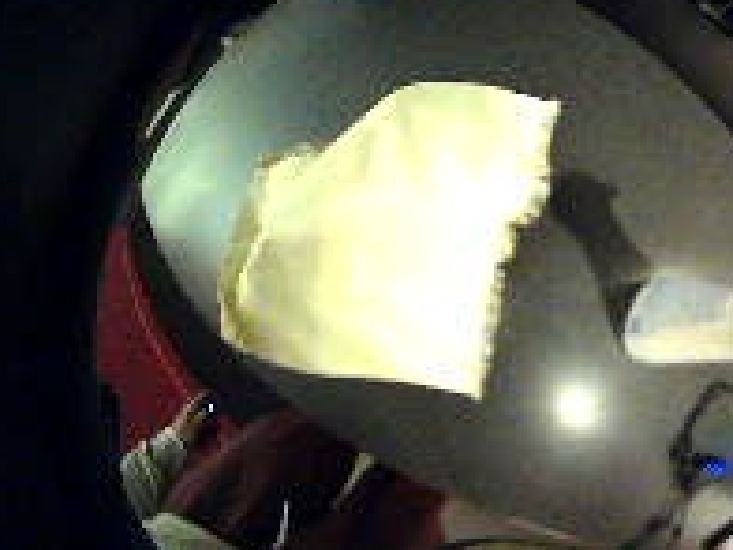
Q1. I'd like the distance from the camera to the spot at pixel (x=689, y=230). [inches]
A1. 8.2 in

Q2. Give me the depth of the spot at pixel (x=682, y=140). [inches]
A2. 8.8 in

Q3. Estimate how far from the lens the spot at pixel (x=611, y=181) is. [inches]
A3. 9.8 in

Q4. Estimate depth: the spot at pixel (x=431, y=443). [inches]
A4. 11.1 in

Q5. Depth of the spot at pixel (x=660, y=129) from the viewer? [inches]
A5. 9.3 in

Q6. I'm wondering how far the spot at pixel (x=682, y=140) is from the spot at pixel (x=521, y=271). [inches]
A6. 11.5 in

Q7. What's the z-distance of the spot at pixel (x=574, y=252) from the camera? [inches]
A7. 10.1 in

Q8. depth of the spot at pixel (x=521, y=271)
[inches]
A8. 10.6 in

